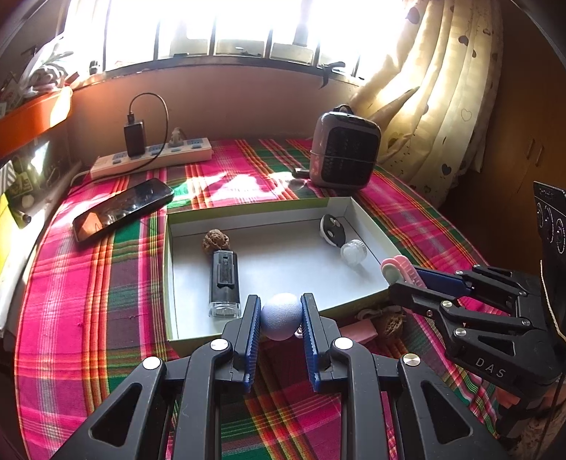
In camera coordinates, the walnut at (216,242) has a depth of 214 millimetres.
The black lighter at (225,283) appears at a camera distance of 181 millimetres.
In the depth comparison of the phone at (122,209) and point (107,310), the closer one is point (107,310).
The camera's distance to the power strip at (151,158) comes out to 354 millimetres.
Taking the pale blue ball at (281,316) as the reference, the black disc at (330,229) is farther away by 162 millimetres.
